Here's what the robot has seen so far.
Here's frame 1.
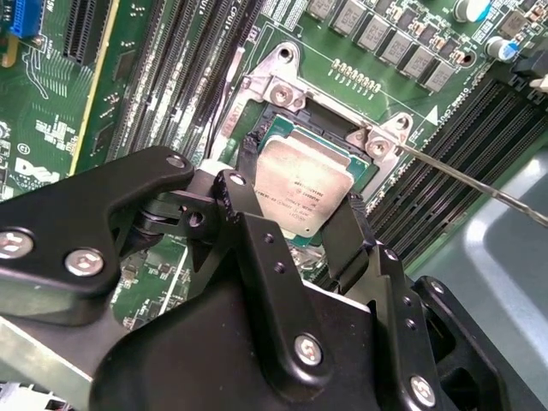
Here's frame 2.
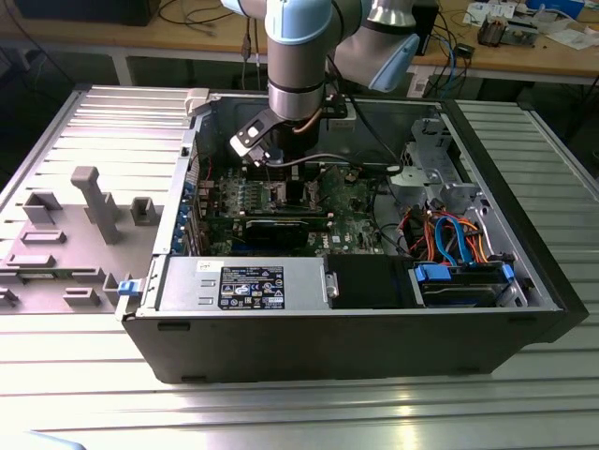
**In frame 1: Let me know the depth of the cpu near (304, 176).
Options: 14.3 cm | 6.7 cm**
14.3 cm

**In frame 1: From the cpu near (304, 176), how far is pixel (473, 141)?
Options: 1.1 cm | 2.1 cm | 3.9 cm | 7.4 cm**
7.4 cm

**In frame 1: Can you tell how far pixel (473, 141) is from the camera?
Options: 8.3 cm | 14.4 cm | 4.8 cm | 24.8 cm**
14.4 cm

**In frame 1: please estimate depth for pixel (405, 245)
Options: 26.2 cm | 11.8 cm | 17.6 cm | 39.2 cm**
17.6 cm

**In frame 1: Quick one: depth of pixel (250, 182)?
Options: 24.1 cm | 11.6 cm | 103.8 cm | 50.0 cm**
11.6 cm

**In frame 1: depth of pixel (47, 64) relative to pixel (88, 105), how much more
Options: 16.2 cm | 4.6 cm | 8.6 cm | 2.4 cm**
2.4 cm

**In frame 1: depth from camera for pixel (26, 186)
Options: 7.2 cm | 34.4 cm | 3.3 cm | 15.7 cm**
15.7 cm

